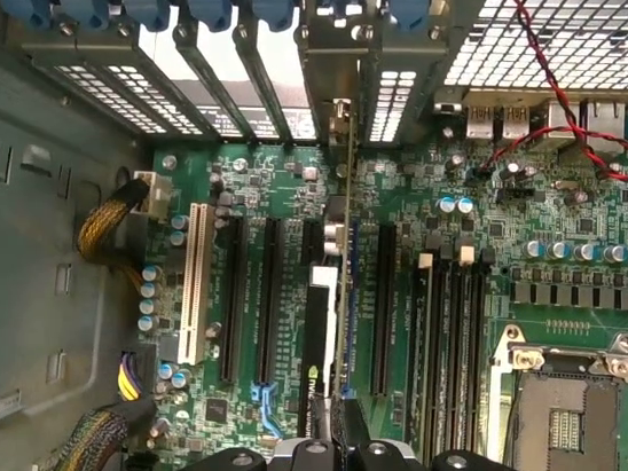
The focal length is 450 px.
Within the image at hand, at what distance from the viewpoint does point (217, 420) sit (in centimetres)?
24.5

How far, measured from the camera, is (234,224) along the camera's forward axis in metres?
0.25

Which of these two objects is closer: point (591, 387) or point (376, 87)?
point (376, 87)

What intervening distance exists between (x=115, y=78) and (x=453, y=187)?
0.569 ft

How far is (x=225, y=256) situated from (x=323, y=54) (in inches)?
5.46

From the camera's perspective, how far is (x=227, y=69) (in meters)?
0.17

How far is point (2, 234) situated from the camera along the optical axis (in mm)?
160

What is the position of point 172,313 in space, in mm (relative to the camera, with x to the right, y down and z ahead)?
(-80, 44, 251)

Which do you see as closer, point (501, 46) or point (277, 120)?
point (501, 46)

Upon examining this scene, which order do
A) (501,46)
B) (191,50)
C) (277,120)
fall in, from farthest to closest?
1. (277,120)
2. (501,46)
3. (191,50)

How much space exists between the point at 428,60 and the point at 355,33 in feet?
0.08

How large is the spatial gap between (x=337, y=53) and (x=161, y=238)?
15.9 cm

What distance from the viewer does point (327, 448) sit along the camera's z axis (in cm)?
10.9

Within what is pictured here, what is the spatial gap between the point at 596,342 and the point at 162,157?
0.841 ft

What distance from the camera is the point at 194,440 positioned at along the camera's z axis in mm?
245

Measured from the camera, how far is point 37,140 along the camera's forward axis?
174 millimetres

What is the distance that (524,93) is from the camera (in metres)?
0.21

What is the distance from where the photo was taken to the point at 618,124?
0.21 metres

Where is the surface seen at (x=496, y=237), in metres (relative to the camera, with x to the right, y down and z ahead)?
(0.098, 0.001, 0.243)

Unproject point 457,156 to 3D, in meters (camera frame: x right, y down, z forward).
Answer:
(0.074, -0.041, 0.236)

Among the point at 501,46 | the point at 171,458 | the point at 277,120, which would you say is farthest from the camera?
the point at 171,458

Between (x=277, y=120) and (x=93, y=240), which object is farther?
(x=277, y=120)

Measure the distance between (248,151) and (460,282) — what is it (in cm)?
13.6
